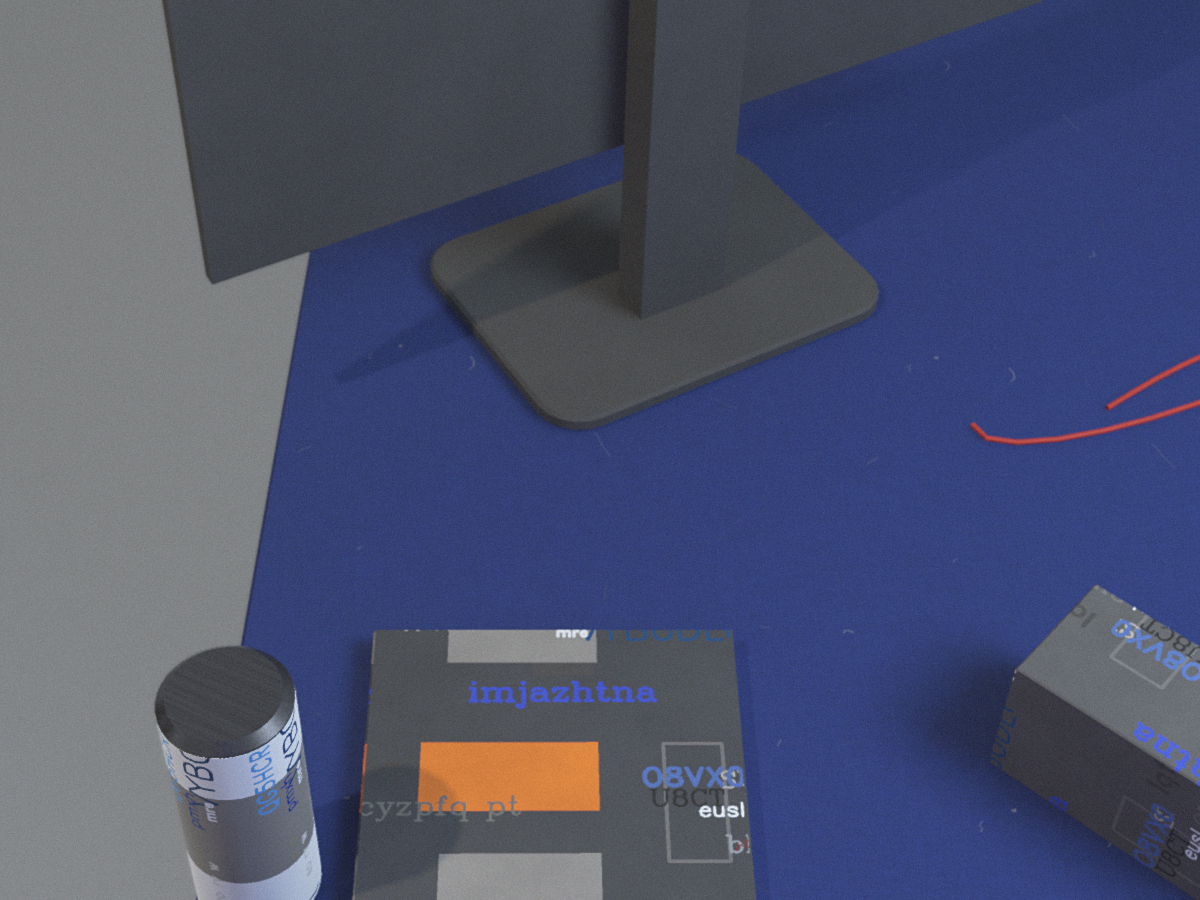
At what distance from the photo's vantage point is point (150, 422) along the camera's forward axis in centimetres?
229.7

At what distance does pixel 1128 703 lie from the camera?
816 millimetres

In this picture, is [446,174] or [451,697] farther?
[446,174]

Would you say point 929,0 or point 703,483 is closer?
point 703,483

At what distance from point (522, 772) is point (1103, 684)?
0.256 metres

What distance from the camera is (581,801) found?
2.760ft

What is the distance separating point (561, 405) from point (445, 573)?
12.4 cm

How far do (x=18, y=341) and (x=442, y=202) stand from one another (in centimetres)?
156.1

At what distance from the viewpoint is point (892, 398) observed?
1.044m

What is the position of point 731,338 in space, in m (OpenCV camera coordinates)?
(0.073, -0.062, 1.061)

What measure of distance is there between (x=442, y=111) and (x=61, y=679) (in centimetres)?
126.7

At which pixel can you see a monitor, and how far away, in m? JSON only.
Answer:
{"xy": [519, 103], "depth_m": 0.955}

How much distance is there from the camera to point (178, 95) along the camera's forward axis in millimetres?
853

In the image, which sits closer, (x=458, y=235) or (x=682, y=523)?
(x=682, y=523)

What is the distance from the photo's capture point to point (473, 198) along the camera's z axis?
1158mm

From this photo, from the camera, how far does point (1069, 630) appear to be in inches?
33.19

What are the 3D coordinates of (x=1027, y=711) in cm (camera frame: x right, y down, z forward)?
(18.7, 11.4, 83.8)

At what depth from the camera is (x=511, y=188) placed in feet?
3.825
